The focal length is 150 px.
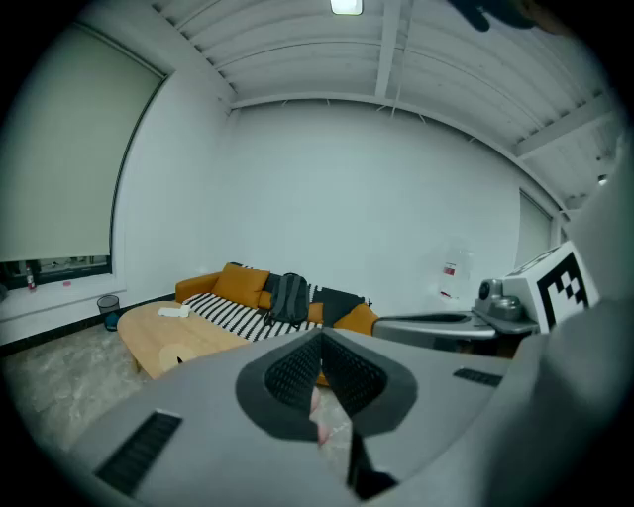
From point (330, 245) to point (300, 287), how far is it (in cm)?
48.4

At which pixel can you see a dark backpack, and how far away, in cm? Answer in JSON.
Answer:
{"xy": [289, 298], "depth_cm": 123.7}

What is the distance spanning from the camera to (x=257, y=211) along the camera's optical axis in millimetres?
1533

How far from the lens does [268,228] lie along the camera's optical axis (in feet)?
4.960

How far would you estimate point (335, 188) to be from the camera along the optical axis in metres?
1.384

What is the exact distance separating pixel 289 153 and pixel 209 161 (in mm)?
1155

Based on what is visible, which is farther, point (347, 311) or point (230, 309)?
point (347, 311)

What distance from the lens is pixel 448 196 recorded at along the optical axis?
3.840 ft

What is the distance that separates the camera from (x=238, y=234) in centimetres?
158.0

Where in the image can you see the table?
[163,338]

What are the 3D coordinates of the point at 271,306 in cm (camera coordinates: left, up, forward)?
(38.1, -43.8, 119.1)

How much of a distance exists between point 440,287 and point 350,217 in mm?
1119

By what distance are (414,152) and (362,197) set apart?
790mm

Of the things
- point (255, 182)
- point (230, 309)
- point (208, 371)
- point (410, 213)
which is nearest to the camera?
point (208, 371)

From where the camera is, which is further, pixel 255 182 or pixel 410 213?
pixel 255 182

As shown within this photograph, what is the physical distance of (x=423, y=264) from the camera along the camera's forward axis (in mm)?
1254

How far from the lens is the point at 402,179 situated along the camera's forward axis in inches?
49.63

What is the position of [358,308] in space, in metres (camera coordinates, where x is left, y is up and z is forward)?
(-0.354, -0.468, 1.230)

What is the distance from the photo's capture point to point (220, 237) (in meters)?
1.628
